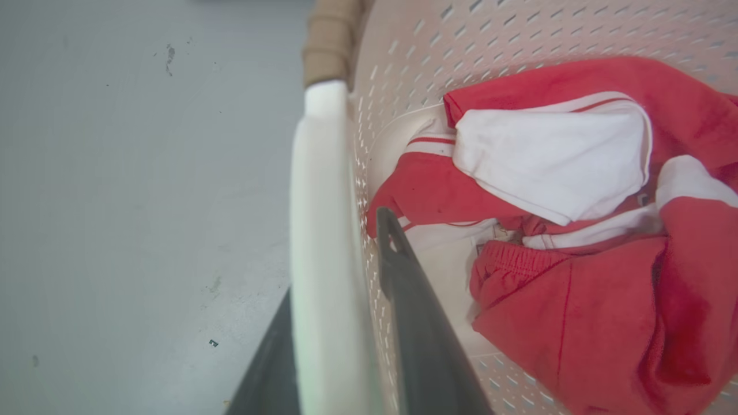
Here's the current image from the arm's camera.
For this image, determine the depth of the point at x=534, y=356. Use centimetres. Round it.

19 cm

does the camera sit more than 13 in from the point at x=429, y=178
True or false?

False

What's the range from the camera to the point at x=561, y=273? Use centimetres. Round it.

20 cm

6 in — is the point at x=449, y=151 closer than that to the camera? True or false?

False

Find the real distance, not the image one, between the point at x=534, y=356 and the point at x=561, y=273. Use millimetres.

61 mm

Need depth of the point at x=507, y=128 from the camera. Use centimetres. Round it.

21 cm

